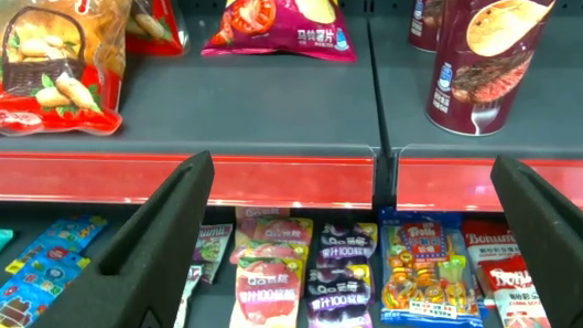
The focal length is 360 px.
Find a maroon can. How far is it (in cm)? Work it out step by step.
Pixel: (498, 6)
Edge pixels: (441, 42), (531, 59)
Size in pixels = √((531 - 441)² + (59 - 42)²) = 92 px
Real size ≈ 6.2 cm
Depth = focal length · real size / size in pixels = 360 · 6.2 / 92 = 24.3 cm
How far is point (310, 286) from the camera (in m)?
0.622
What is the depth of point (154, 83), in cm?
31.3
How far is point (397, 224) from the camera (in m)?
0.696
